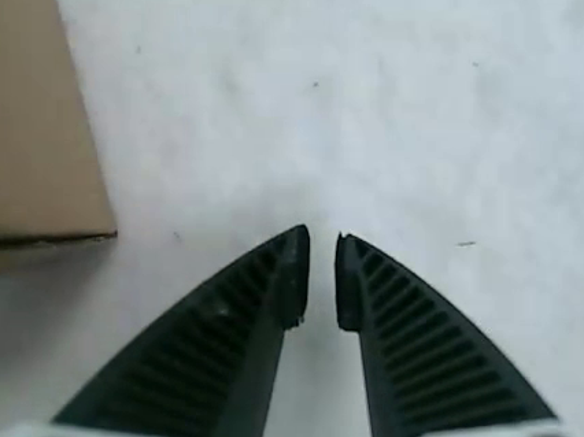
Find the depth of the surface at x=394, y=114.
[A] 334 mm
[B] 481 mm
[C] 232 mm
[D] 161 mm
[D]
how far away is the surface at x=529, y=254 from the camera in this shot
[A] 268 mm
[B] 155 mm
[B]
Where along the depth axis is the surface at x=87, y=308, counting from the camera?
[A] 175 mm
[B] 270 mm
[A]
Estimate how far the surface at x=394, y=114 lies from the surface at x=88, y=77 in the physical scene.
[A] 167 mm
[B] 59 mm
[C] 83 mm
[D] 118 mm
[C]
Please report the distance between the lens and the surface at x=36, y=270.
[A] 75 mm
[B] 177 mm
[C] 115 mm
[B]
